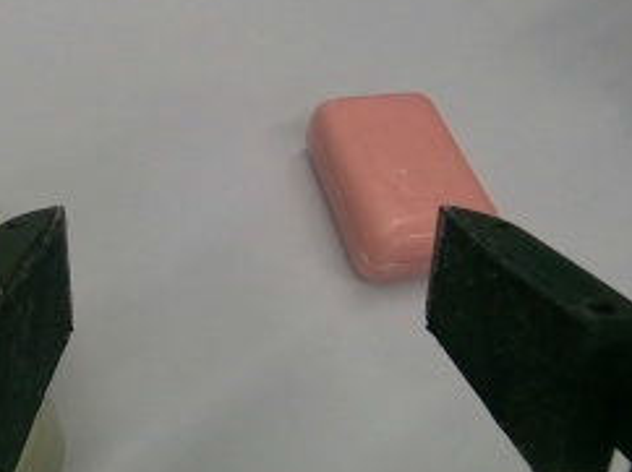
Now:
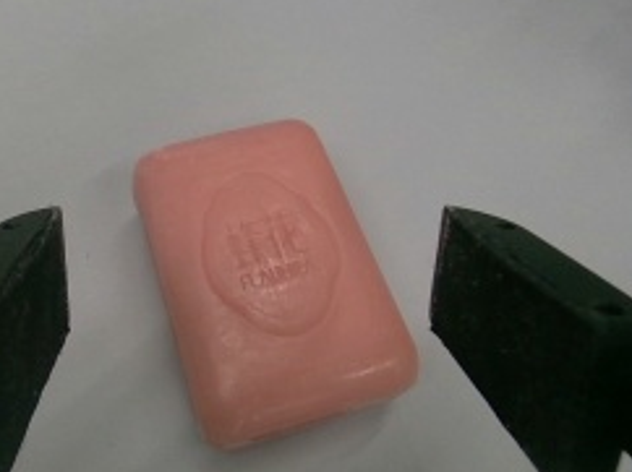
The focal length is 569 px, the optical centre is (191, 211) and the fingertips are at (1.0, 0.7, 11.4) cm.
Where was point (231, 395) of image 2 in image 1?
[385, 232]
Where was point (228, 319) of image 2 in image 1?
[386, 190]
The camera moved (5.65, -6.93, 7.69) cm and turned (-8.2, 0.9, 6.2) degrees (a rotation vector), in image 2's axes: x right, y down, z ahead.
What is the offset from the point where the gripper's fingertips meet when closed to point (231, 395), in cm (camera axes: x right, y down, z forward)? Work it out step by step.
Match in image 1: (385, 232)
Lens distortion: small
With the camera's turn undone = (385, 232) rotated by (8.2, -0.9, -6.2) degrees = (373, 130)
Shift in y = 130 - 395 = -265 px
Pixels from centre = 130 - 211 = -81 px
Depth = (focal length × move down - pixels from centre × move ahead) / shift = (569 × (-6.93) - (-81) × 7.69) / (-265) = (-3943.17 - (-622.89)) / (-265) = -3320.28 / (-265) = 12.5 cm
Right of the camera = (x - centre x) × depth / focal length = (231 - 191) × 12.5 / 569 = 0.9 cm
Down from the camera = (y - centre y) × depth / focal length = (395 - 211) × 12.5 / 569 = 4.0 cm
From the fingertips = (right, down, depth) - fingertips = (0.9, 4.0, 12.5) - (1.0, 0.7, 11.4) = (-0.1, 3.3, 1.1) cm
Between the fingers? no
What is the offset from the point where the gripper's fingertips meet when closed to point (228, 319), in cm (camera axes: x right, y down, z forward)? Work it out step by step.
Match in image 1: (386, 190)
Lens distortion: small
With the camera's turn undone = (386, 190) rotated by (8.2, -0.9, -6.2) degrees = (372, 87)
Shift in y = 87 - 319 = -232 px
Pixels from centre = 87 - 211 = -124 px
Depth = (focal length × move down - pixels from centre × move ahead) / shift = (569 × (-6.93) - (-124) × 7.69) / (-232) = (-3943.17 - (-953.56)) / (-232) = -2989.61 / (-232) = 12.9 cm
Right of the camera = (x - centre x) × depth / focal length = (228 - 191) × 12.9 / 569 = 0.8 cm
Down from the camera = (y - centre y) × depth / focal length = (319 - 211) × 12.9 / 569 = 2.4 cm
From the fingertips = (right, down, depth) - fingertips = (0.8, 2.4, 12.9) - (1.0, 0.7, 11.4) = (-0.2, 1.7, 1.5) cm
Between the fingers? no
